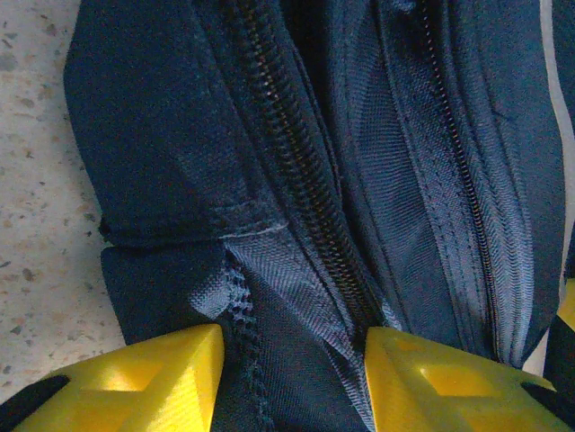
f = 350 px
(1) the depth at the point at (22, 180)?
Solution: 9.0 centimetres
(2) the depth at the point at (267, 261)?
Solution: 8.7 centimetres
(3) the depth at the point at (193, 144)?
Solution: 7.9 centimetres
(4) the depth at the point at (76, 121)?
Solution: 8.9 centimetres
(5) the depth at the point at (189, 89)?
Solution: 7.7 centimetres
